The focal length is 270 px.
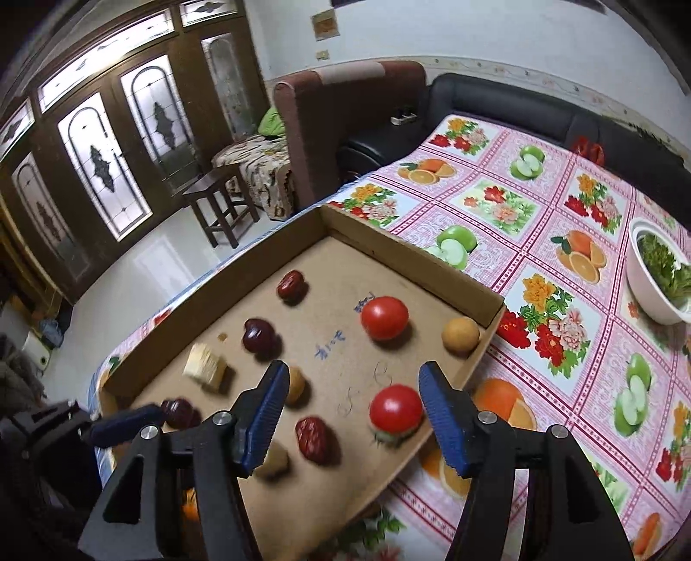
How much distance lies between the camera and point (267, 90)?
2.308 metres

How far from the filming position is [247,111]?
2355 mm

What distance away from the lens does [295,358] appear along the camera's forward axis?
198mm

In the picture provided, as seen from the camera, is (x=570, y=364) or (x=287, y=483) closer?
(x=287, y=483)

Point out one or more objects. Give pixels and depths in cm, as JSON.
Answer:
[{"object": "flowered tablecloth", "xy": [540, 207], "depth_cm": 27.5}, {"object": "wooden stool", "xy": [209, 184], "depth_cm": 137.5}, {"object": "tomato", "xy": [395, 412], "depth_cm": 14.2}]

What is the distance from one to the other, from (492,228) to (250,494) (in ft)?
1.108

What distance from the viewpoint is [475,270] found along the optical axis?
235 mm

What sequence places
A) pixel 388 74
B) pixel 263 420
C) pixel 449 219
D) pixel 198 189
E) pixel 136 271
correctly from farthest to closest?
pixel 136 271 > pixel 198 189 > pixel 388 74 > pixel 449 219 > pixel 263 420

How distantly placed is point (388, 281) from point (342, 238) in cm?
7.3

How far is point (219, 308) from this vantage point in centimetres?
23.1

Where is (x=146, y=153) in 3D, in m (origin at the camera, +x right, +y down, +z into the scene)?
(-2.068, -1.435, 1.758)

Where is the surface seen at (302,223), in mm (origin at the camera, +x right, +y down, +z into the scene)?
(-51, -76, 262)

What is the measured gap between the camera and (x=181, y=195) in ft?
7.648

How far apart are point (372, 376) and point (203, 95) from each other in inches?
123.19

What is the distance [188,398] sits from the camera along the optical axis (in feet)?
0.599

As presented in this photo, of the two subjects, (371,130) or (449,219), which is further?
(371,130)

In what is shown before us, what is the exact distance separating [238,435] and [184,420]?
0.446ft

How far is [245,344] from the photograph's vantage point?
19.0 centimetres
